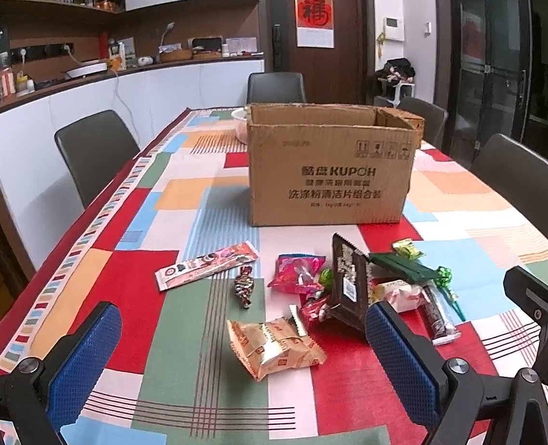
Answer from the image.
How much greater is the camera distance to the open cardboard box located at <331, 172> than to the dark brown packet located at <350, 282> in metres? Digits only.

0.098

what is distance of point <219, 42> to the camera
I need it in metres. Digits only.

1.996

Compute the norm of the vector from the open cardboard box located at <331, 172> to the long pink strip located at <206, 265>. I need it in metres. Digits only.

0.198

what is distance of the orange packet located at <273, 347> to the camera
I need it in metres. Digits only.

0.211

